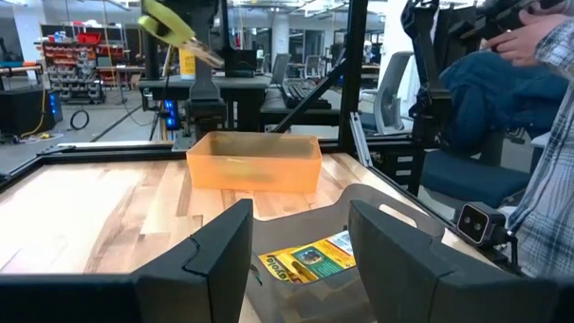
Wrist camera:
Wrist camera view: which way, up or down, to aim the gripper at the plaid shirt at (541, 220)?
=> down
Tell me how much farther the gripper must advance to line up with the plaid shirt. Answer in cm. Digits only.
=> 20.7
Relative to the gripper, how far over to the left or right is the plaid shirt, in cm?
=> 29.6 right
